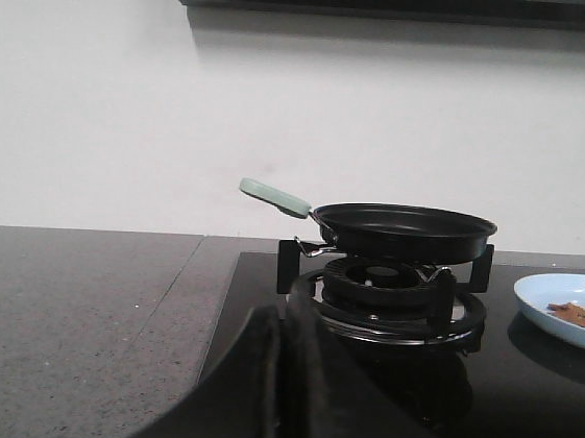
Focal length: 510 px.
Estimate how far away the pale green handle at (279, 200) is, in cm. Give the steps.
Real span ≈ 6.2 cm
Edge pixels: (240, 183), (309, 213)
Span in the image = √((309 - 240)² + (213 - 183)²) = 75 px
Distance = focal length × real span / span in the image = 510 × 6.2 / 75 = 42.2 cm
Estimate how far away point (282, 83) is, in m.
0.709
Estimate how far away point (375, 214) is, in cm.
55.5
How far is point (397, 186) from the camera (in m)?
0.745
